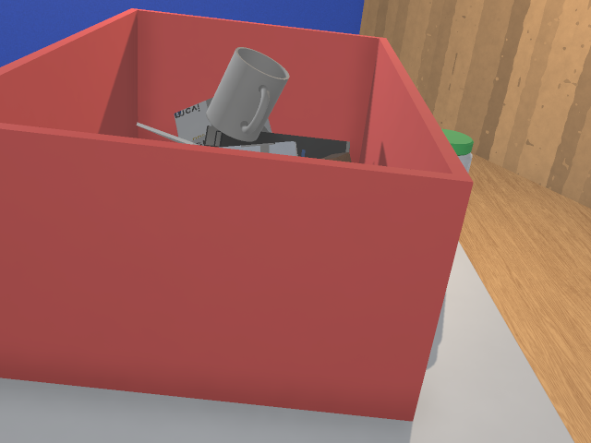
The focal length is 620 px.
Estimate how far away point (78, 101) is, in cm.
73.5
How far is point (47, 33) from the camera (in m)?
3.64
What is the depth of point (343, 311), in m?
0.47
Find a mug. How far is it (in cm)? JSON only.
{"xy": [247, 94], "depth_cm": 77.0}
